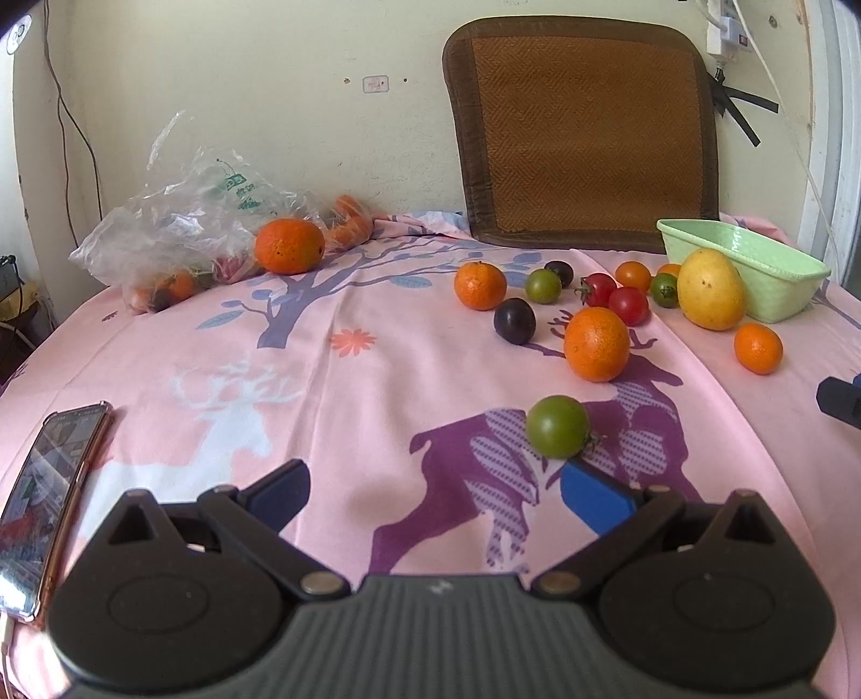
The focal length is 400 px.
### how wide would u say the green tomato seen at (557, 421) is
Answer in cm.
2.8 cm

### camera to the pink cloth seen at (393, 386) distance pls
Answer in cm.
22.3 cm

### Given the light green basket seen at (781, 290) and the green tomato seen at (557, 421), return the one closer to the camera.
the green tomato

